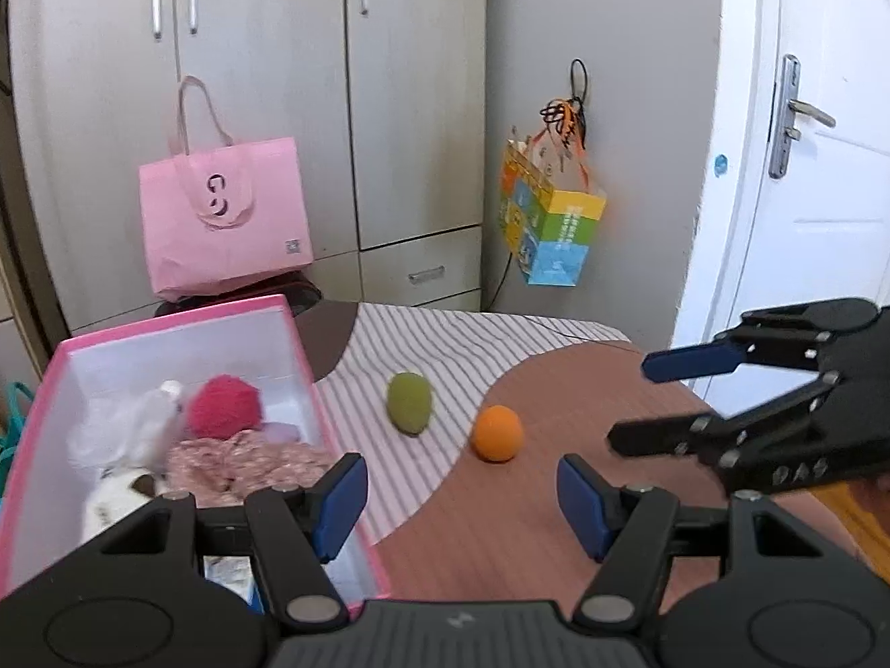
Operator: Distance of the red pompom located at (224, 405) relative to the white door located at (841, 167)? No need to be exact. Spell it out.
Robot: one hundred thirteen centimetres
Operator: What's the grasp width for the orange ball located at (497, 434)? No need to be exact. Spell it out.
Robot: four centimetres
Operator: need width of the green soft ball located at (409, 402)
No need to be exact. Spell it out.
Robot: four centimetres
